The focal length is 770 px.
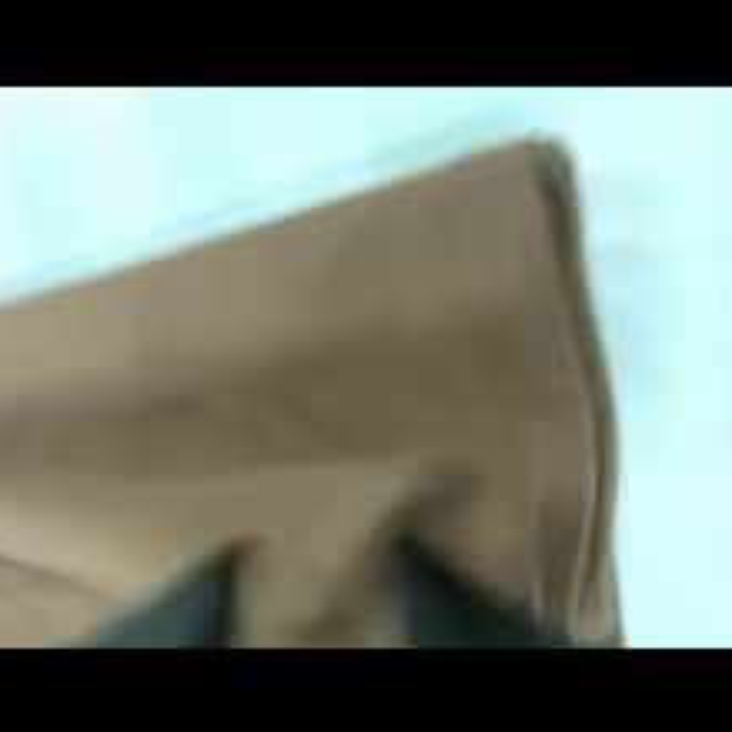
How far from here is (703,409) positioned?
7.24 inches

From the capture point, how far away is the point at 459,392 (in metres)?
0.222

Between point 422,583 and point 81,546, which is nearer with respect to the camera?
point 422,583

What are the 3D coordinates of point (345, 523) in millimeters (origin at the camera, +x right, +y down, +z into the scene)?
(-6, 50, 239)

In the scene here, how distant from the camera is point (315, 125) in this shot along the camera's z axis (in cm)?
22.3

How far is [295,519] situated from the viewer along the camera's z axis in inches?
9.71

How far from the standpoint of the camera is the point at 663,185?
0.590 feet

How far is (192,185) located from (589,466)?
149 mm

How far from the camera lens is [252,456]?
0.251 metres

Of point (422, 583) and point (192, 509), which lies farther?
point (192, 509)

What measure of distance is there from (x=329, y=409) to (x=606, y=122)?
110mm

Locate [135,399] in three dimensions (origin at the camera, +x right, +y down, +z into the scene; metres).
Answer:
(-0.080, 0.012, 0.262)

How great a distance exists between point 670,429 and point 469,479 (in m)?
0.058

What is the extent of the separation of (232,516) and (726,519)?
0.150 meters

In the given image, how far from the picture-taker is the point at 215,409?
0.252 meters

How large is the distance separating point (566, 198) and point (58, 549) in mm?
219

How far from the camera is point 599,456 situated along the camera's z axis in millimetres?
205

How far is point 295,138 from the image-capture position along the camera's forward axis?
0.227 metres

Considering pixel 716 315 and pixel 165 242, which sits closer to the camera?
pixel 716 315

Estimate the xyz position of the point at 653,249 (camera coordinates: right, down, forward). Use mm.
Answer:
(66, -27, 183)

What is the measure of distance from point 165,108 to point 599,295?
149 millimetres
